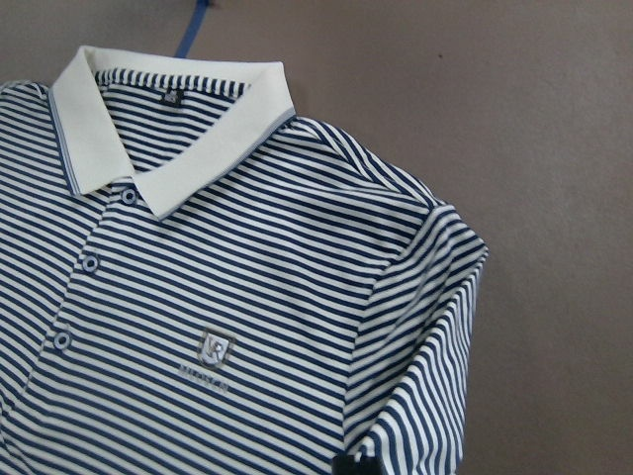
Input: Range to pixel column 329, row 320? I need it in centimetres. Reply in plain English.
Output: The picture puts pixel column 329, row 320 at a depth of 25.7 cm.
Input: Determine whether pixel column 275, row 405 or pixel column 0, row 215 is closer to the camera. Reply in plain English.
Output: Pixel column 275, row 405 and pixel column 0, row 215 differ in depth, and the closer of them is pixel column 275, row 405.
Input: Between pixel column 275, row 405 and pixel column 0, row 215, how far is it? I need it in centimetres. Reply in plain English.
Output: The distance from pixel column 0, row 215 to pixel column 275, row 405 is 24.1 cm.
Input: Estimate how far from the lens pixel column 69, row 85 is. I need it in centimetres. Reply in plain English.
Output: Looking through the camera, pixel column 69, row 85 is about 33.4 cm away.
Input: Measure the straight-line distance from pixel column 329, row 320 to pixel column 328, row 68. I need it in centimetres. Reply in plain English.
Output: Going straight from pixel column 329, row 320 to pixel column 328, row 68 covers 17.3 cm.
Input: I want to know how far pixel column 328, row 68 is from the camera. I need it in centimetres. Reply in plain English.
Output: Pixel column 328, row 68 is at a depth of 31.6 cm.
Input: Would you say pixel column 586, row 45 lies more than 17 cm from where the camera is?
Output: Yes
